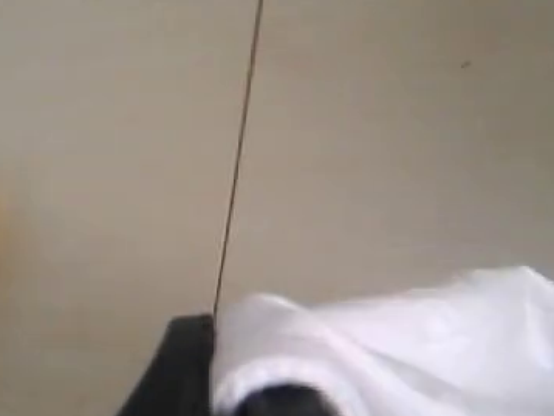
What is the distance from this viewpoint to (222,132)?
0.628m

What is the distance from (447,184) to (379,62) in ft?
0.373

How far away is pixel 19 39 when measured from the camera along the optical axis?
0.780 metres

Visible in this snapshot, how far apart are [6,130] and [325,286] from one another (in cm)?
38.8

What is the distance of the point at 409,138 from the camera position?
554 mm

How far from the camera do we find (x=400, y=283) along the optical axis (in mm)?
526

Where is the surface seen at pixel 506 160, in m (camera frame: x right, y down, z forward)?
(0.151, -0.032, 0.520)

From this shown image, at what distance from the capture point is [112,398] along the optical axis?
59.9 cm

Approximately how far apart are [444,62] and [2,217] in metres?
0.429

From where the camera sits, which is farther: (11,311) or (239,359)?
(11,311)

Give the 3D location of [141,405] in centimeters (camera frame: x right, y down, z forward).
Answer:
(-1.6, 2.3, 8.9)

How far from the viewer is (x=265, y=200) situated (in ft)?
1.937

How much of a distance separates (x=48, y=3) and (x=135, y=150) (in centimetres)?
22.9

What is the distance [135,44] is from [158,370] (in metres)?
0.640

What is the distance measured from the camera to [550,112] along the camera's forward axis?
0.517 meters

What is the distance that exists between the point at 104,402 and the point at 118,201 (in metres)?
0.168

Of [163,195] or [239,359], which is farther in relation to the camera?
[163,195]

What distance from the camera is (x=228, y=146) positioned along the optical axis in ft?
2.036

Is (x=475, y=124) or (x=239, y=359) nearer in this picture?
(x=239, y=359)

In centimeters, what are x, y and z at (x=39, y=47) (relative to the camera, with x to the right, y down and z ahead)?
(-24.4, -16.6, 76.2)

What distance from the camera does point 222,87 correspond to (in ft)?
2.107
